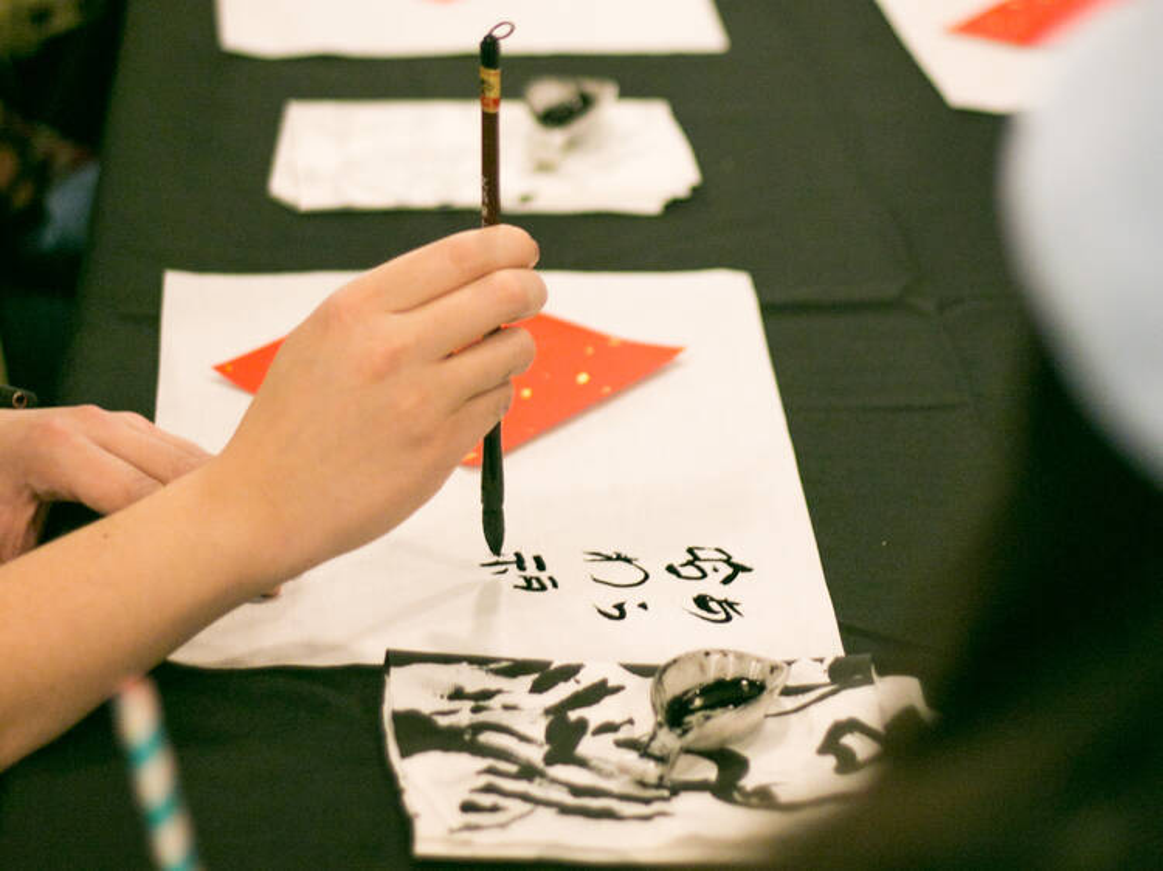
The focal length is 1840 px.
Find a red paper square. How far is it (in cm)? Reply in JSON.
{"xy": [535, 389], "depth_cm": 97.2}
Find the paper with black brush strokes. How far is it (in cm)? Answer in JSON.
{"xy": [593, 767], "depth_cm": 74.4}
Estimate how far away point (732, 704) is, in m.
0.760
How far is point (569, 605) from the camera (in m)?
0.838
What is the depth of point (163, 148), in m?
1.188
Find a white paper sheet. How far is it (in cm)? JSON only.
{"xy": [552, 498], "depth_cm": 90.5}
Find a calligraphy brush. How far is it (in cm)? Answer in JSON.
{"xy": [490, 217], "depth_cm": 80.3}
